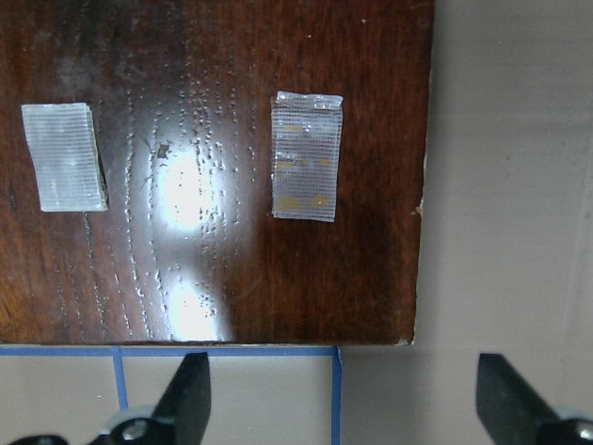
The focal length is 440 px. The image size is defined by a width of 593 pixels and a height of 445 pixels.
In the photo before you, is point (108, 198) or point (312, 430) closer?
point (108, 198)

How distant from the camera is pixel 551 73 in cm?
39.0

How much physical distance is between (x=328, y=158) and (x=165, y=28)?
0.315 ft

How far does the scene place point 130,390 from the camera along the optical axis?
0.47 metres

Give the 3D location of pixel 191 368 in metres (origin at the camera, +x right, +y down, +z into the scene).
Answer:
(-0.032, 0.045, 0.135)

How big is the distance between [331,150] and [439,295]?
28.6 cm

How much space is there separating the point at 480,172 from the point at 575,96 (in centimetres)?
10.6

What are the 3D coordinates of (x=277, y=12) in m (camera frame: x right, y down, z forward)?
(-0.009, -0.095, 0.198)

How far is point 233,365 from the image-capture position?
0.46 metres

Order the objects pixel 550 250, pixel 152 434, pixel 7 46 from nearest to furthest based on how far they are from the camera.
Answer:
pixel 152 434
pixel 7 46
pixel 550 250

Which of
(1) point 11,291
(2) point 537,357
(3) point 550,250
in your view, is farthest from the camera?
(2) point 537,357

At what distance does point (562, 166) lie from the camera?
410 millimetres

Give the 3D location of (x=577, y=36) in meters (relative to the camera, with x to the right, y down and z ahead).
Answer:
(0.247, -0.164, 0.382)

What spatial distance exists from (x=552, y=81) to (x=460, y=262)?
185 millimetres

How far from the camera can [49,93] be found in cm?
20.7

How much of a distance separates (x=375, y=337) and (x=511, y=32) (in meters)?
0.31

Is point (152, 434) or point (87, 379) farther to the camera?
point (87, 379)

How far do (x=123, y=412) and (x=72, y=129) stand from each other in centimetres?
36.4

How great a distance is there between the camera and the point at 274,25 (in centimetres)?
19.9

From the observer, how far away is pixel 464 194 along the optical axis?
41.7cm

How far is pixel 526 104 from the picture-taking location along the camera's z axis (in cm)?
39.7

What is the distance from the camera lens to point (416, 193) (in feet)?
0.71

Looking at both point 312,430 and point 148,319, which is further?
point 312,430
